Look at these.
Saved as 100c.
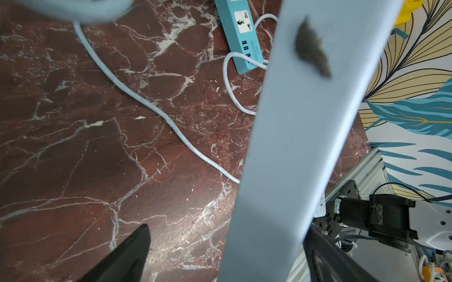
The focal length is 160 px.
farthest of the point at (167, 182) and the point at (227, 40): the point at (227, 40)
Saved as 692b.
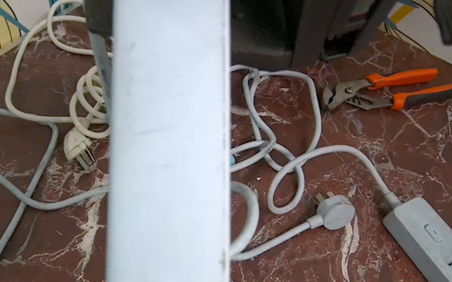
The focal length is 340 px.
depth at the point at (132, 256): 6.9 centimeters
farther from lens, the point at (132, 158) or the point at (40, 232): the point at (40, 232)
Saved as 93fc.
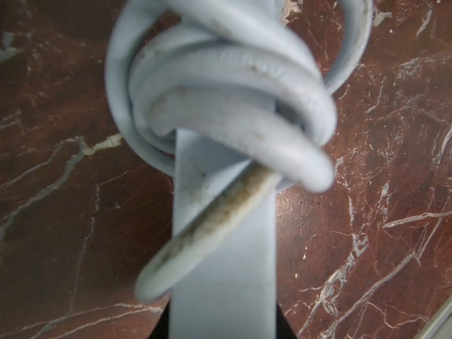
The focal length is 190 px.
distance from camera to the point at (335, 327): 17.3 centimeters
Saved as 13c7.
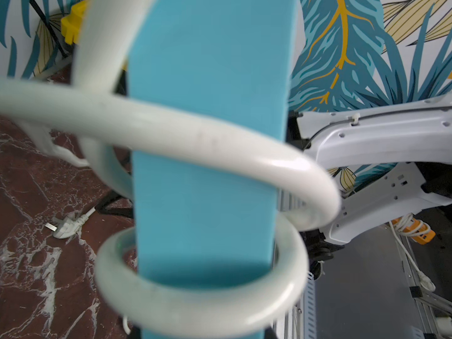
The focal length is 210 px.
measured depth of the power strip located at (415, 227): 81.9 centimeters
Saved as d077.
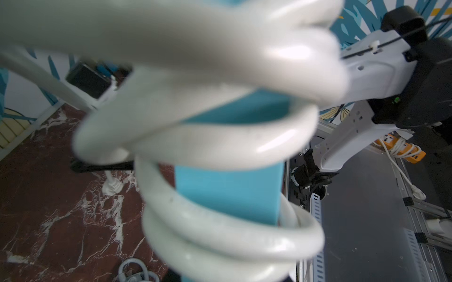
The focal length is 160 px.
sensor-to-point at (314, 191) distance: 54.7 centimeters
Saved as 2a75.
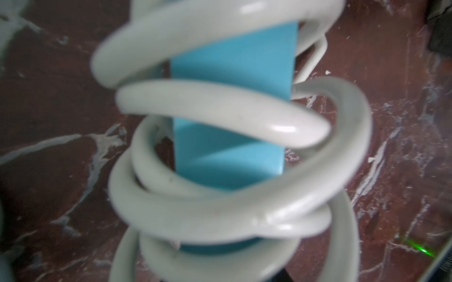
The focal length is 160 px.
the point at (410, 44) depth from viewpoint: 17.1 centimeters
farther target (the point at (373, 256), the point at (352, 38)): the point at (373, 256)
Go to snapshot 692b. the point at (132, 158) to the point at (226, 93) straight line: 2.5 centimeters
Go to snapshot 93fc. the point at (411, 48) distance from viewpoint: 18.2 centimeters
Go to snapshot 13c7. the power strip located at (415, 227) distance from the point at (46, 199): 110.8 centimeters
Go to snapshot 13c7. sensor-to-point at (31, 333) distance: 27.1 centimeters
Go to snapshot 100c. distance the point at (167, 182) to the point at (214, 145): 9.7 centimeters
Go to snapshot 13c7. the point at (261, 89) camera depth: 4.6 centimeters
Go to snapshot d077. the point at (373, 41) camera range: 19.1 centimeters
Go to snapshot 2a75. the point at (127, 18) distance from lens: 9.3 centimeters
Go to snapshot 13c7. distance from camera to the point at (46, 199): 35.8 centimeters
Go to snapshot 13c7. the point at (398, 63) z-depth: 53.4 centimeters
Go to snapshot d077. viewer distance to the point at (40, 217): 33.2 centimeters
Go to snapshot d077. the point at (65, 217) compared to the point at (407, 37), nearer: the point at (407, 37)
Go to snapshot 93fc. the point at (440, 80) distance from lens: 20.0 centimeters
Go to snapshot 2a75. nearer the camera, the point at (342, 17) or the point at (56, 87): the point at (56, 87)
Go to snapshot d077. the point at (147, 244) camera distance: 36.1 centimeters
